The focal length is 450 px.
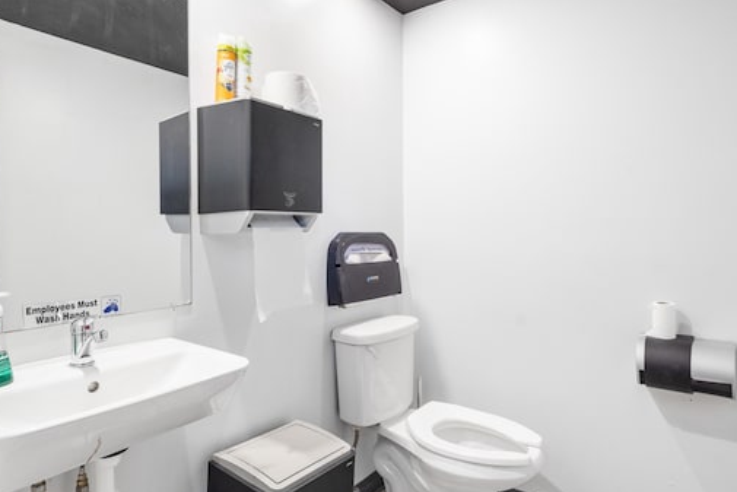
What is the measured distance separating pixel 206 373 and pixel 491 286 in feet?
4.38

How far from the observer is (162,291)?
1312 millimetres

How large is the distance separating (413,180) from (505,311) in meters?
0.79

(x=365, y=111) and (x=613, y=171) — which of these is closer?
(x=613, y=171)

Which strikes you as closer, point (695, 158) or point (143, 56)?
point (143, 56)

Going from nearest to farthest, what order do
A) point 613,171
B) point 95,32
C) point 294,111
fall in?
point 95,32, point 294,111, point 613,171

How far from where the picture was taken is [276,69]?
1.67m

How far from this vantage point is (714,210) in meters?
1.53

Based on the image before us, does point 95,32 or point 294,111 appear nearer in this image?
point 95,32

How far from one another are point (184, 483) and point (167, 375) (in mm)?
412

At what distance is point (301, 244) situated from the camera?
1.60 metres

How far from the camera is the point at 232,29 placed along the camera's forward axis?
151 centimetres

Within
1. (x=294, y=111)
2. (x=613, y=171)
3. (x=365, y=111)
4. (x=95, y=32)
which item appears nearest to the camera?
(x=95, y=32)

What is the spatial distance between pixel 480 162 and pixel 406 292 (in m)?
0.74

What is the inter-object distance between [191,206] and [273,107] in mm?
388

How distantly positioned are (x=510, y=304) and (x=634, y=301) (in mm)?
490

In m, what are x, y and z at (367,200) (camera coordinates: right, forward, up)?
(0.00, 2.09, 0.21)

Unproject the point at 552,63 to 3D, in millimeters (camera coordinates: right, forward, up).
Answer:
(769, 1876, 759)

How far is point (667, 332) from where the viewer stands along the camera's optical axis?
153 centimetres

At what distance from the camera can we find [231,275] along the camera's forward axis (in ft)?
4.82

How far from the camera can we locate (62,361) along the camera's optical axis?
1099mm

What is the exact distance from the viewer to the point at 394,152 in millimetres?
2269

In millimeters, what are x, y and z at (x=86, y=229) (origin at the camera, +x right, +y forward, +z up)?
(-723, 1194, 40)
